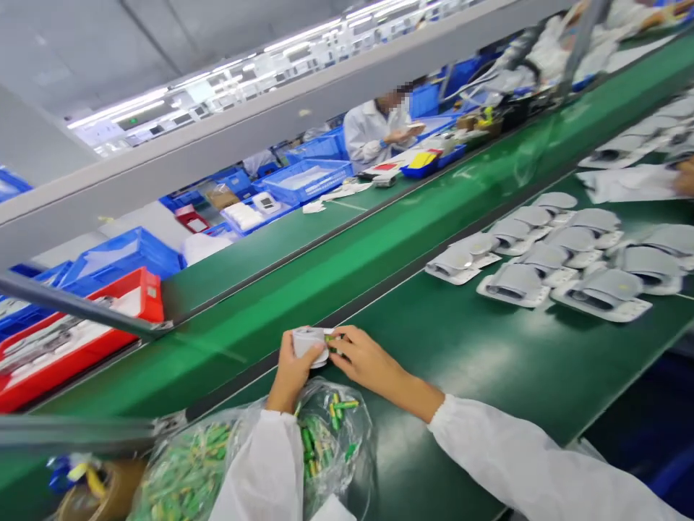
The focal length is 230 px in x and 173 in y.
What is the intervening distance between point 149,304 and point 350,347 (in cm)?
74.9

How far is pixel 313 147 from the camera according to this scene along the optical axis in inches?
99.46

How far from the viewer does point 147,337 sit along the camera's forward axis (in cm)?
60.5

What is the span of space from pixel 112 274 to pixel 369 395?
1.297 metres

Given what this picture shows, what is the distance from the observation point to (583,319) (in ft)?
1.456

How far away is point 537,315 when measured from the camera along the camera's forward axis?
476 millimetres

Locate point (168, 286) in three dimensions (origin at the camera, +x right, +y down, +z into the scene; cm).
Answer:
(-72.2, 13.9, 82.1)

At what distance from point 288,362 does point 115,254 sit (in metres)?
1.642

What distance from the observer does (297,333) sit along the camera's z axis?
0.417 metres

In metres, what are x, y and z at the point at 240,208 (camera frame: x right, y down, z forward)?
(-0.758, -0.486, 1.526)

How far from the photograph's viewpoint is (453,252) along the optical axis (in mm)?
525

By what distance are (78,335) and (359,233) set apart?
1.176m

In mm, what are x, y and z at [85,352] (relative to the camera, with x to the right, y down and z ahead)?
(-751, 349, 542)

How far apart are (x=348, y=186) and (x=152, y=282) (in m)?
1.036

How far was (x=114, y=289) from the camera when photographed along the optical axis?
2.897 ft

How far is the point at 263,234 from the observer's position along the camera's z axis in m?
1.026

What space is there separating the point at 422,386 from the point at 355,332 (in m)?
0.133

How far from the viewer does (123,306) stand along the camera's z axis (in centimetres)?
80.0
